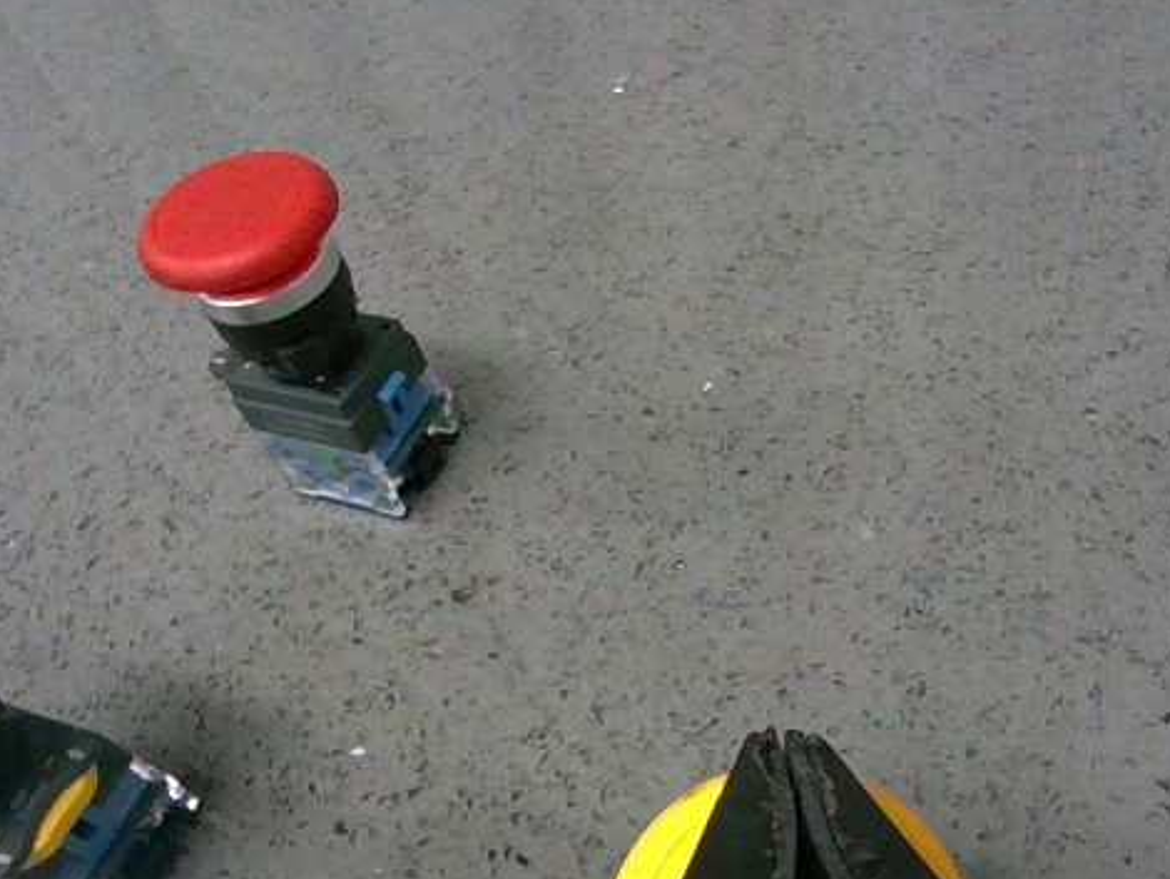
Q: Width of the red button please. In millimetres, please. Reply in plain English.
A: For the red button, the width is 35 mm.
Q: In this picture, how far from the camera is the red button? In millimetres, please. Reply in plain English.
A: The camera sees the red button at a depth of 184 mm.
